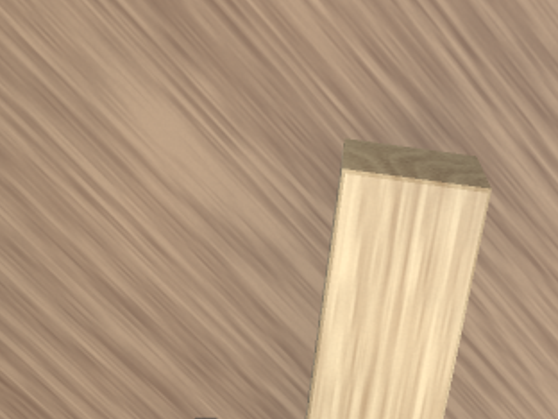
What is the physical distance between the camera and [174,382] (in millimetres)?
218

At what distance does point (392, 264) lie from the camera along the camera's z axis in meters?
0.171

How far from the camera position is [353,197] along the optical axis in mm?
167

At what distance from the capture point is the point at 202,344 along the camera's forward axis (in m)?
0.213

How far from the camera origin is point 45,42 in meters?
0.186

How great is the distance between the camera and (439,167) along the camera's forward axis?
0.173 meters
